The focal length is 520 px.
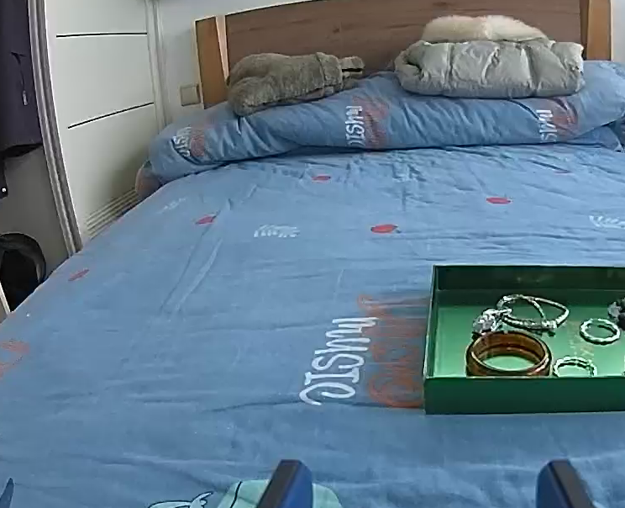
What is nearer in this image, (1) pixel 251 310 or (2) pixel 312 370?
(2) pixel 312 370

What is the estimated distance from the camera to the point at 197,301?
661 millimetres

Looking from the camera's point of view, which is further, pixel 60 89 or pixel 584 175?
pixel 60 89

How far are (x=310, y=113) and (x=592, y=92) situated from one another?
0.83 m

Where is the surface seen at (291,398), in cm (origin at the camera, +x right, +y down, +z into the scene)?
(-2.0, 12.2, 43.1)

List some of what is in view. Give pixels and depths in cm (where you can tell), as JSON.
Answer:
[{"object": "folded duvet", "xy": [407, 124], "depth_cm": 139.7}, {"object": "green tray", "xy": [588, 393], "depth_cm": 34.0}, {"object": "amber bangle", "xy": [508, 355]}]

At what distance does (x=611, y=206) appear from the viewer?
832 mm

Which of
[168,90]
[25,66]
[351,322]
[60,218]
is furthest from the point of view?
[168,90]

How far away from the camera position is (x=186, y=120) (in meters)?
1.60

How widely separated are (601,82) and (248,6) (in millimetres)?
1319

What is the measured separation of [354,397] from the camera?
1.371ft

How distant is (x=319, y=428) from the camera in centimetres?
39.1

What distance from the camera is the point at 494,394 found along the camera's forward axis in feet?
1.19

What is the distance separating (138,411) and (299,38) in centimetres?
167.9

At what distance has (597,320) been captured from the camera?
1.518ft

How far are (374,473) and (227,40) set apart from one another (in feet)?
6.17

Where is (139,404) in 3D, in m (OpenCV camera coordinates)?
(-0.172, 0.136, 0.466)

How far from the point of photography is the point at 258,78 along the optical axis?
1.50m
